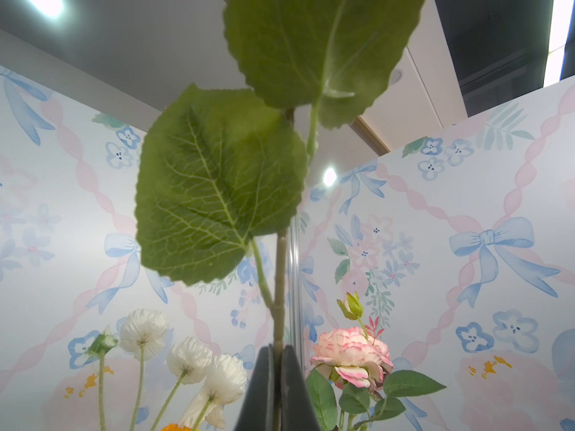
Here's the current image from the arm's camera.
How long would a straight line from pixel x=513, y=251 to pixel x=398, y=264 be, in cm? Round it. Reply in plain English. The straight-line distance between pixel x=513, y=251 and pixel x=398, y=264 is 23 cm.
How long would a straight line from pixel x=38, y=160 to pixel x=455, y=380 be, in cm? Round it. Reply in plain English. The straight-line distance between pixel x=38, y=160 and pixel x=455, y=380 is 98 cm.
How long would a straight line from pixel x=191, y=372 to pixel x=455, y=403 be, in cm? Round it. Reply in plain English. The straight-line distance between pixel x=191, y=372 and pixel x=455, y=403 is 61 cm.
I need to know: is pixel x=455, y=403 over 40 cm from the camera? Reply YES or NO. YES.
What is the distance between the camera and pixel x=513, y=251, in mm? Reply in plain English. The estimated depth of pixel x=513, y=251 from the camera is 534 mm.
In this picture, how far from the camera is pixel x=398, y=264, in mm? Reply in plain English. Looking through the camera, pixel x=398, y=264 is about 682 mm away.
